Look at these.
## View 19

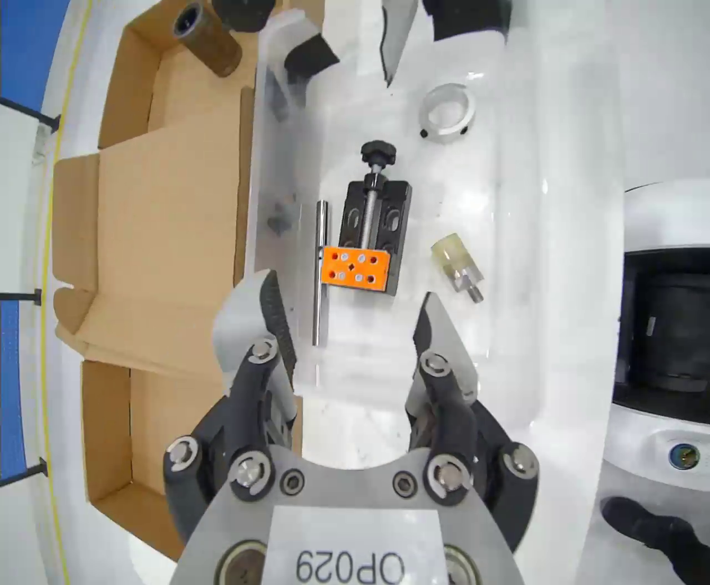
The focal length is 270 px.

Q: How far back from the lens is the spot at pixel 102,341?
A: 31.9 centimeters or so.
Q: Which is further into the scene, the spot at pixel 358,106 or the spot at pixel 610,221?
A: The spot at pixel 358,106 lies farther out.
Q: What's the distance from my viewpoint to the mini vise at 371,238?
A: The camera is 24.7 centimeters from the mini vise at 371,238.
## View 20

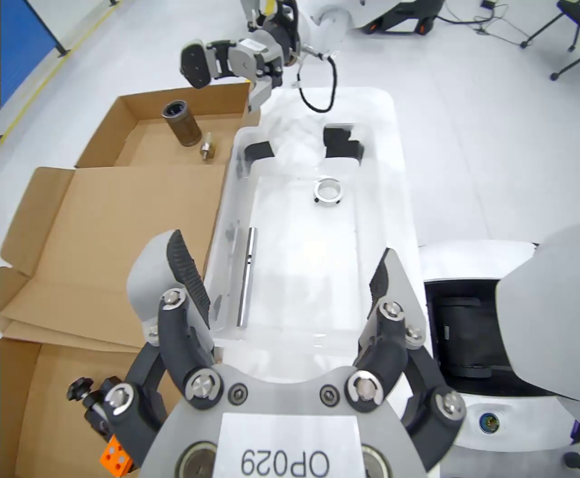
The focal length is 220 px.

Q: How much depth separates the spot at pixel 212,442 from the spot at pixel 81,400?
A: 23.0 centimeters more distance.
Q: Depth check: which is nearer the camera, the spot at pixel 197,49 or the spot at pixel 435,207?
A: Pretty sure it's the spot at pixel 197,49.
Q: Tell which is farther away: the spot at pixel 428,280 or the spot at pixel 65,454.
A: The farther one is the spot at pixel 428,280.
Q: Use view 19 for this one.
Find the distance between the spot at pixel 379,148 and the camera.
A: 23.1 centimeters, roughly.
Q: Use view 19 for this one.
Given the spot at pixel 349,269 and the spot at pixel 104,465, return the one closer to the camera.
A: That would be the spot at pixel 349,269.
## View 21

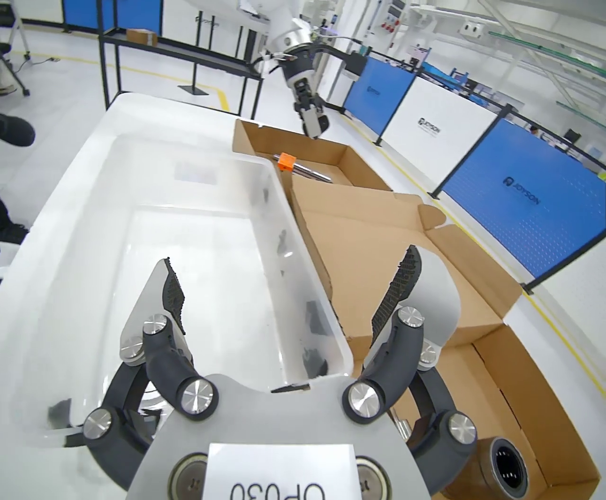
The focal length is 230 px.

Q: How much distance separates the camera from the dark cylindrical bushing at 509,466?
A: The dark cylindrical bushing at 509,466 sits about 18.4 centimeters away.
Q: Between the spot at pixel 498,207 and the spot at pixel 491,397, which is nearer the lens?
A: the spot at pixel 491,397
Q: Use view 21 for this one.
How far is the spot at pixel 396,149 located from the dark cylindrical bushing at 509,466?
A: They're about 381.6 centimeters apart.
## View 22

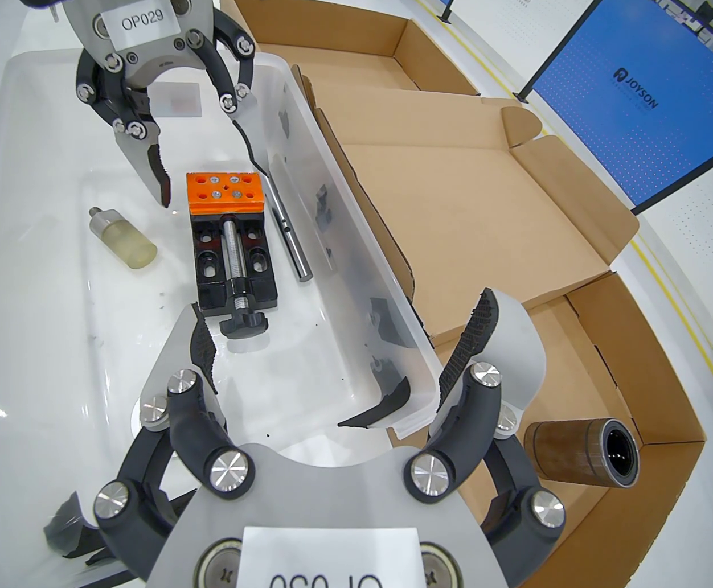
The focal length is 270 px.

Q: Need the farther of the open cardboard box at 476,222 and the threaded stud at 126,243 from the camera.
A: My answer is the open cardboard box.
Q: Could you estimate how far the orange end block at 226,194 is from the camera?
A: It's about 20.8 centimeters away.
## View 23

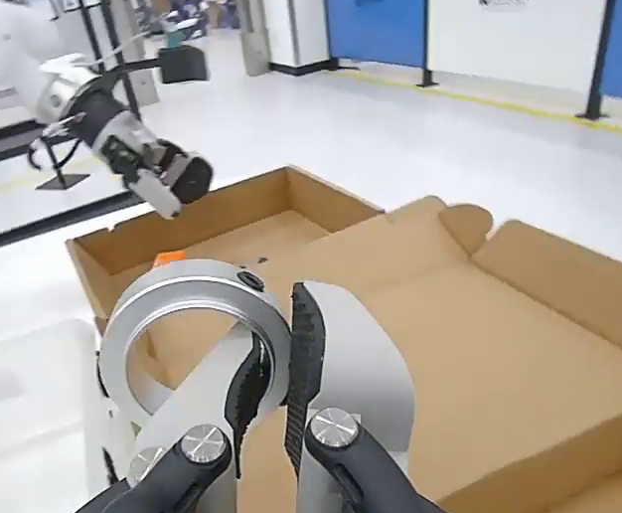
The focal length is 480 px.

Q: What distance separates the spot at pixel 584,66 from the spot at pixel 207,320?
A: Approximately 303.3 centimeters.
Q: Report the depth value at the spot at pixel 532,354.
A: Around 33.7 centimeters.
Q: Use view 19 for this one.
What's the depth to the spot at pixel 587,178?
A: It's roughly 20.4 centimeters from the lens.
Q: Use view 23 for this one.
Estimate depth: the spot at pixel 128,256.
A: It's about 61.8 centimeters away.
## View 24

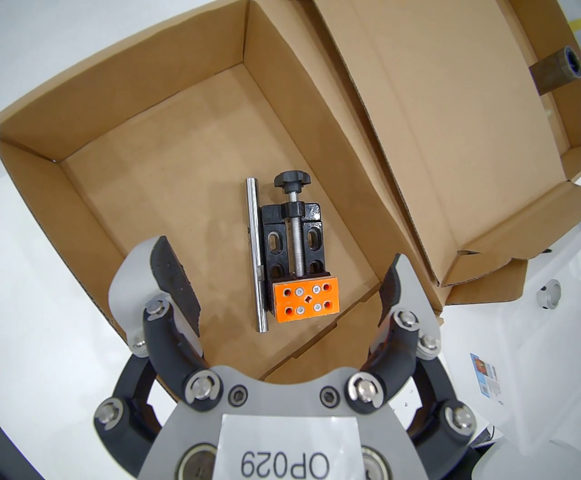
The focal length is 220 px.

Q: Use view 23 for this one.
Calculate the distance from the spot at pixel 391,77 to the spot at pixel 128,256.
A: Straight line: 397.0 centimeters.
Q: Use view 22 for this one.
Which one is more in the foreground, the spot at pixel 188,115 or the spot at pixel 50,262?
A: The spot at pixel 50,262 is the nearer one.
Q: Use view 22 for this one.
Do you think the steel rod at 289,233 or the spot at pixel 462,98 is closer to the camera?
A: I'd say the steel rod at 289,233.
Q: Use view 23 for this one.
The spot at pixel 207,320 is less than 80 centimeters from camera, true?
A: yes
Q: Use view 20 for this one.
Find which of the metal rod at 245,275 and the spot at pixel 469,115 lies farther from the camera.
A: The spot at pixel 469,115, by depth.
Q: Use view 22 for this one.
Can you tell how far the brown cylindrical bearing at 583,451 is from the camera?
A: The brown cylindrical bearing at 583,451 sits about 21.4 centimeters away.
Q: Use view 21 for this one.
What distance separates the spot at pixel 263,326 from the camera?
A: 26.3 centimeters or so.
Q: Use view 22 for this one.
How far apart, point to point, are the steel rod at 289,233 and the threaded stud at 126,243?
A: It's about 12.4 centimeters.
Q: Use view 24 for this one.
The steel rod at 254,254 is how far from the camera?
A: 20.8 centimeters from the camera.
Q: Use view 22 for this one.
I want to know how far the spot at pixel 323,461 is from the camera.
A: 19.8 centimeters.
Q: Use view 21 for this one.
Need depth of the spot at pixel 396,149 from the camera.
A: The camera is 332.7 centimeters from the spot at pixel 396,149.
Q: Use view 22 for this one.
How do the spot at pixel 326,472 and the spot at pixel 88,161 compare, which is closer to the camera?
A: The spot at pixel 326,472 is closest.
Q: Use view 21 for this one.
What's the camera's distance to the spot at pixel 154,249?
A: Somewhere near 28.7 centimeters.
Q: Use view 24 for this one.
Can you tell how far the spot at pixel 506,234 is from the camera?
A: 21.4 centimeters, roughly.
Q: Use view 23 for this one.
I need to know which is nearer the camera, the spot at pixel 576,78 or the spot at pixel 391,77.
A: The spot at pixel 576,78 is closer to the camera.
